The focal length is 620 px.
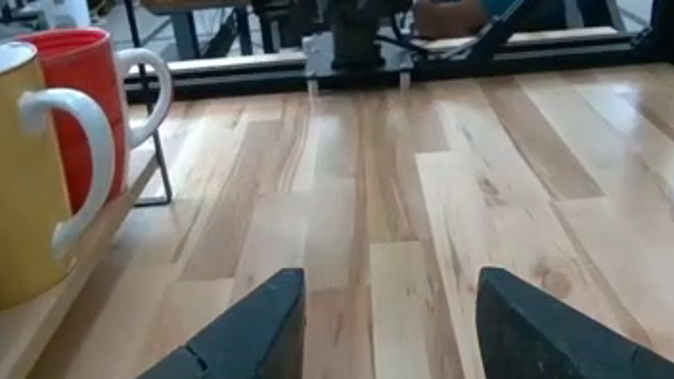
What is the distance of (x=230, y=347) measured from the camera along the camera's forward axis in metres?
0.074

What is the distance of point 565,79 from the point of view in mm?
700

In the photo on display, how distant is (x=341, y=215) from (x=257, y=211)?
6.8cm

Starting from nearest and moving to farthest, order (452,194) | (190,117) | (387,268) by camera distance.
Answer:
(387,268) → (452,194) → (190,117)

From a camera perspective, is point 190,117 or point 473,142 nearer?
point 473,142

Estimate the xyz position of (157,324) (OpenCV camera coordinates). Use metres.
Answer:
(-0.106, 0.080, 0.369)

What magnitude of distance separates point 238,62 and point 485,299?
0.782 metres

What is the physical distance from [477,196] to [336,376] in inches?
8.24

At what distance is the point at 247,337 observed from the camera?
0.077 metres

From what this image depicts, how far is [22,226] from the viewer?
307 millimetres

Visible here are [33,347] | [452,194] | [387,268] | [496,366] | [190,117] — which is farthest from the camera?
[190,117]

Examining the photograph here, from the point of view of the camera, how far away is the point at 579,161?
511 mm

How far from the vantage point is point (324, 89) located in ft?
2.415

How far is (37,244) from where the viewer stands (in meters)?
0.316

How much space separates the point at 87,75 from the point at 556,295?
0.307 metres

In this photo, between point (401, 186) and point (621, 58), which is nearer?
point (401, 186)

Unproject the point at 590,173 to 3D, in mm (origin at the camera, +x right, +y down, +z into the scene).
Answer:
(202, -13, 492)

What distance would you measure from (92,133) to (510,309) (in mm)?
247

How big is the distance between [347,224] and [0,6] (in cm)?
596.6

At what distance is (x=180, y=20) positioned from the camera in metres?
1.822

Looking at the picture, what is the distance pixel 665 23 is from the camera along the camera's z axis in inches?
27.65

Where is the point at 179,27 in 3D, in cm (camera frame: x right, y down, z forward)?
(-46.2, -47.2, 181.5)
